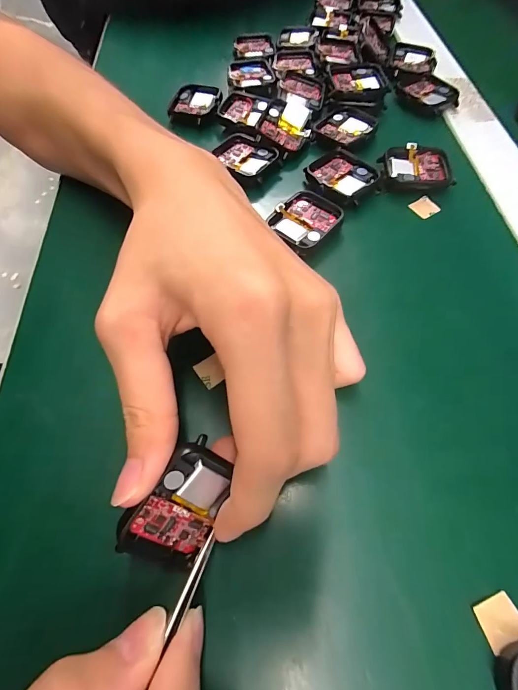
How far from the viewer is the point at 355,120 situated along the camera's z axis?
25.6 centimetres

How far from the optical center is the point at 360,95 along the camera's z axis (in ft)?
0.842

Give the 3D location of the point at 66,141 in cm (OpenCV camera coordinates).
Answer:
(-11.0, -11.7, 19.5)

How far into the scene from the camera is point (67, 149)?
7.81 inches

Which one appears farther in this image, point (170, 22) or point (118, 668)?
point (170, 22)

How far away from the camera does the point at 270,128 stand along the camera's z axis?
24.6 cm

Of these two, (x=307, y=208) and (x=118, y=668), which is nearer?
(x=118, y=668)

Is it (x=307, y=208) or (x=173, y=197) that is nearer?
(x=173, y=197)

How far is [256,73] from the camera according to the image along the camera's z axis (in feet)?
0.951

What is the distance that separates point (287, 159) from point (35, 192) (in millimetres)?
1466

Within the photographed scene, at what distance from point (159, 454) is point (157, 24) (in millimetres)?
437

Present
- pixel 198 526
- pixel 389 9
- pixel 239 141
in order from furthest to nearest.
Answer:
pixel 389 9 → pixel 239 141 → pixel 198 526

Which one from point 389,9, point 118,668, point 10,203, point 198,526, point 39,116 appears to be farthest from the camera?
point 10,203

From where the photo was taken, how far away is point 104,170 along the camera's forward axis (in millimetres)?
180

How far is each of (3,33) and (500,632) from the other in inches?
16.76

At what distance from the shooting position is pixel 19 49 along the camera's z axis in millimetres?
231

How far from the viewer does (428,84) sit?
10.86 inches

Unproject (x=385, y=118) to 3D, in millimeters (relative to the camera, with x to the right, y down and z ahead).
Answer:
(100, -180, 271)

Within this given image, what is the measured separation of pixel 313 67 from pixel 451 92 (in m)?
0.117

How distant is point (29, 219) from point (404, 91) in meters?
1.502

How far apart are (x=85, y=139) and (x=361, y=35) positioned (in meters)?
0.253

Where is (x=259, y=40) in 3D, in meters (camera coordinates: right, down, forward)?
(0.001, -0.286, 0.319)

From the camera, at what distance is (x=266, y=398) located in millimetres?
101
